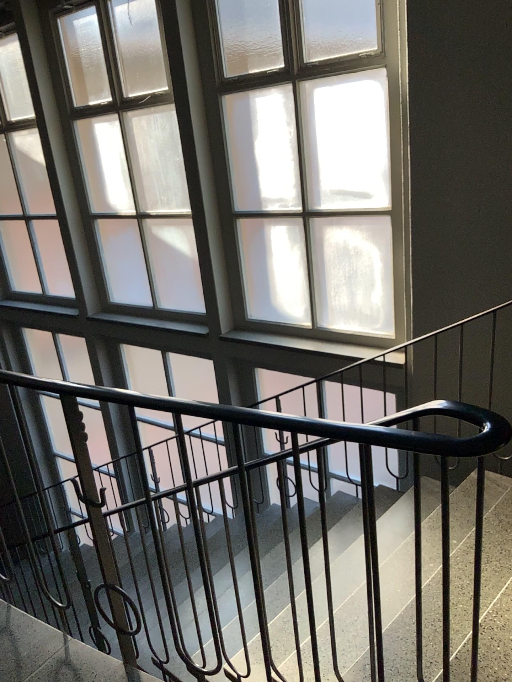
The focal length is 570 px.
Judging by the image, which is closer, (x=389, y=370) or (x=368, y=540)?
(x=368, y=540)

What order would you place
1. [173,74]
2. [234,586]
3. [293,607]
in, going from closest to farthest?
[293,607] < [234,586] < [173,74]

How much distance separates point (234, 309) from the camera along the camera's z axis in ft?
14.6

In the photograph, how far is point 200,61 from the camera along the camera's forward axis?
392cm

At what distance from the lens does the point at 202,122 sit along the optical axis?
4.02 m

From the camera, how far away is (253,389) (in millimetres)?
4645

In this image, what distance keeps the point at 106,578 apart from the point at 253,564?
1.67 ft

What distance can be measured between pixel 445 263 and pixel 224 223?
1.72 m

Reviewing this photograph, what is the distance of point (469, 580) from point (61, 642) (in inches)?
57.3

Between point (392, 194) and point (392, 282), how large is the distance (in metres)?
0.55

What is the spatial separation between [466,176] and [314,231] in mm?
1175

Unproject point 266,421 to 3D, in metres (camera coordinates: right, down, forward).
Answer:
(0.02, 0.18, 1.29)

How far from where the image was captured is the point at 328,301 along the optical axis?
3.99 metres

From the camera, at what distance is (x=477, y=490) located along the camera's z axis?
133cm

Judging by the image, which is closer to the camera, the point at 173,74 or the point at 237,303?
the point at 173,74

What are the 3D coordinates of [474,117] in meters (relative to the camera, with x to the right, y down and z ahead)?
(1.07, -1.10, 2.83)

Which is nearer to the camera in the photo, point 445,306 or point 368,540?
point 368,540

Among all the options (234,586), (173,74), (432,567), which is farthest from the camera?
(173,74)

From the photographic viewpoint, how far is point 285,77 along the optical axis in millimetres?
3592

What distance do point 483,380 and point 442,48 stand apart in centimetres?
177

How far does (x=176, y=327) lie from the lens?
478 cm

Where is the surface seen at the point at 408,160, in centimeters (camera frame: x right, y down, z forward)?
(83, -99, 315)

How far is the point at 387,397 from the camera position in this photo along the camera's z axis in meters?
3.84
